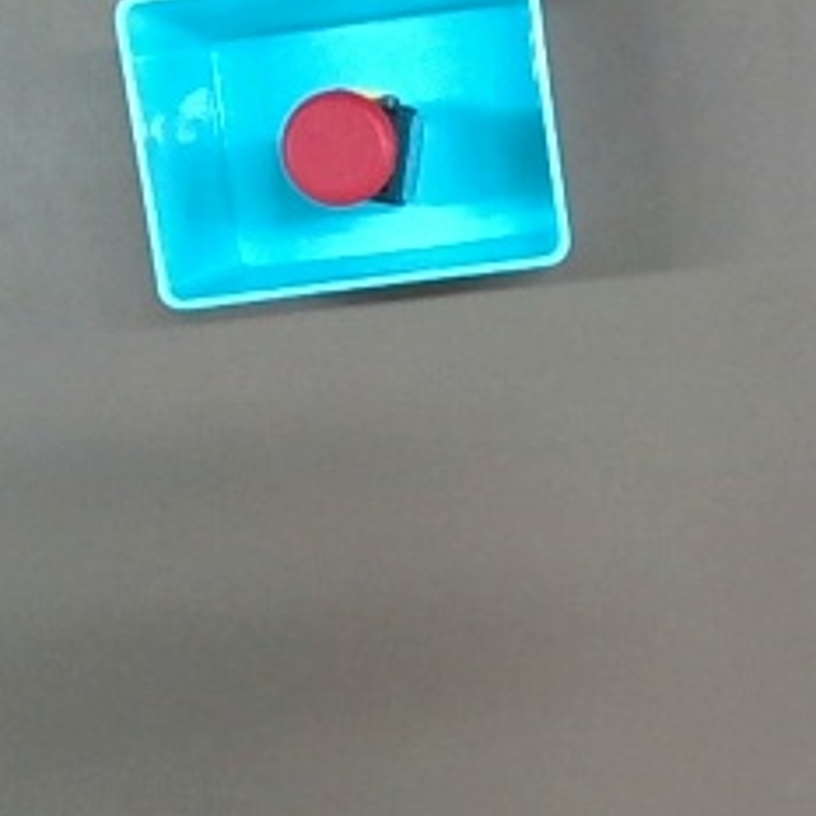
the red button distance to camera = 45.1 cm
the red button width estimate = 3.8 cm
